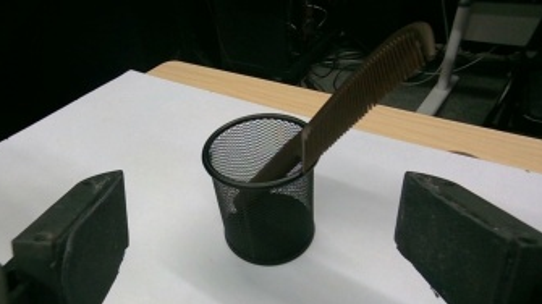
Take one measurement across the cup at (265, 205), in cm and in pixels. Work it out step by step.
Real size ≈ 12.7 cm
Edges: (249, 117), (276, 263)
Apparent size = √((276 − 249)² + (263 − 117)²) = 148 px
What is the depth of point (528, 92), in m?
0.799
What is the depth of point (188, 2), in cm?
143.6
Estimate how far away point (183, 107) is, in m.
0.521
